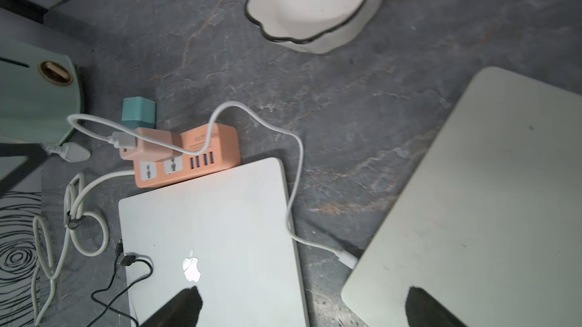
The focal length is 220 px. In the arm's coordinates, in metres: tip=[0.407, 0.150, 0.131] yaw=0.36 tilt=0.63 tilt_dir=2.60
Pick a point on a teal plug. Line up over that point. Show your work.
Teal plug: at (138, 108)
Going straight down, the gripper lands at: (357, 234)
Offset right in the image ≈ -0.298 m
Offset up in the image ≈ 0.140 m
Image right, in the arm's axes = (cos(yaw), sin(yaw)) = (cos(0.36), sin(0.36)) = (0.936, 0.352)
Image up, in the arm's axes = (-sin(yaw), cos(yaw)) = (-0.352, 0.936)
Move = offset right × image right + offset up × image up = -0.298 × (0.936, 0.352) + 0.140 × (-0.352, 0.936) = (-0.328, 0.026) m
Goal = tip + move = (0.407, 0.150) + (-0.328, 0.026) = (0.079, 0.176) m
Distance to move = √((-0.328)² + 0.026²) = 0.329 m
Lined up to begin with (within 0.02 m)? 0.329 ≥ 0.02, so no
